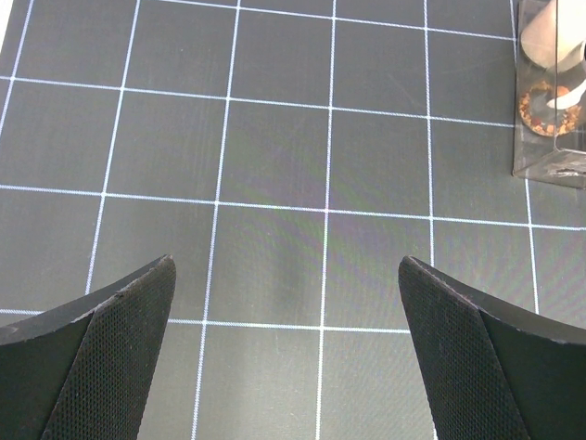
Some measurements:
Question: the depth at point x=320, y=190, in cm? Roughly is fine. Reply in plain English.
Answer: Point x=320, y=190 has a depth from the camera of 35 cm.

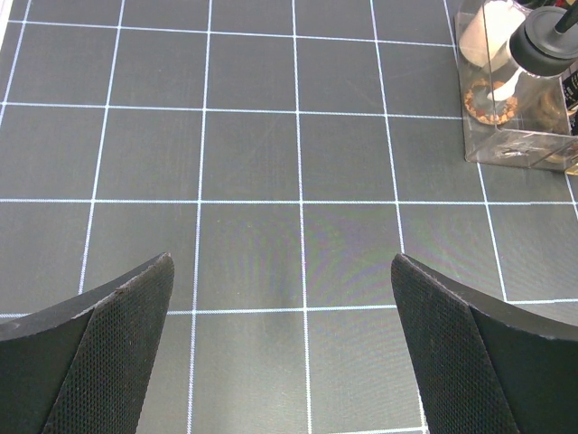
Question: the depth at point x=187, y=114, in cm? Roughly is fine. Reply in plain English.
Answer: Point x=187, y=114 has a depth from the camera of 39 cm.

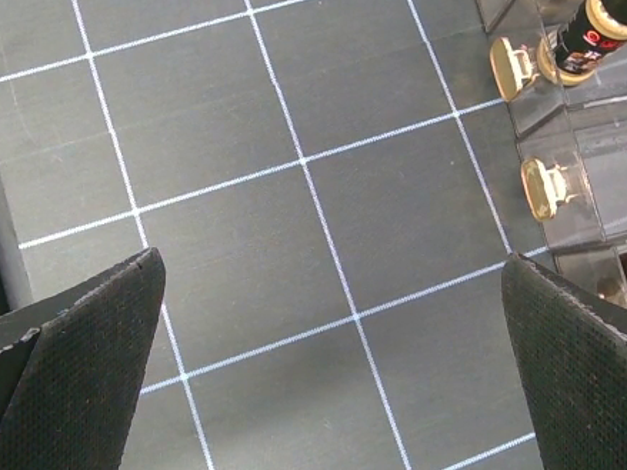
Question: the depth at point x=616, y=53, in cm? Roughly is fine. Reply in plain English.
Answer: Point x=616, y=53 has a depth from the camera of 38 cm.

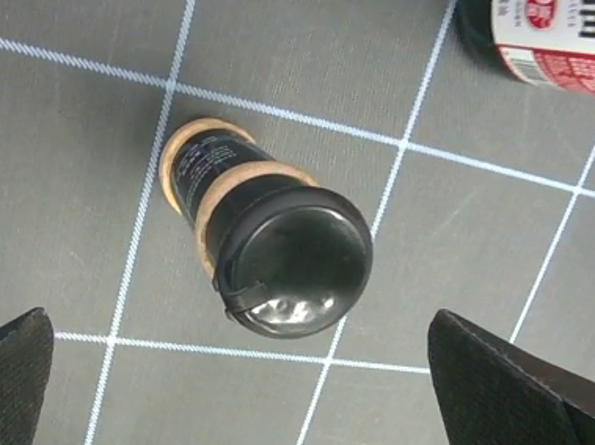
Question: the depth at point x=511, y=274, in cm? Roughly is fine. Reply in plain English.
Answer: Point x=511, y=274 has a depth from the camera of 32 cm.

